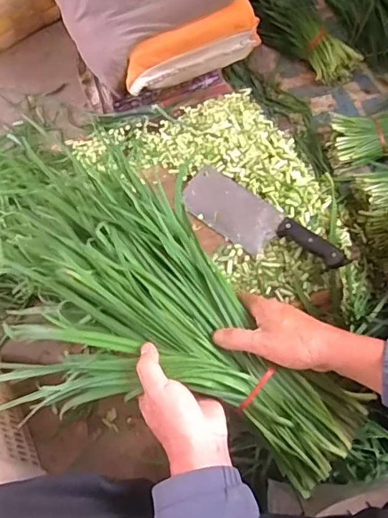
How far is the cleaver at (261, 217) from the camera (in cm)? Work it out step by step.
Endpoints: (193, 176), (338, 268)
True size ≈ 27.1 cm
Size in the image = √((338 - 193)² + (268 - 176)²) = 172 px
Focal length ≈ 470 px
Distance = focal length · true size / size in the image = 470 · 27.1 / 172 = 74.1 cm
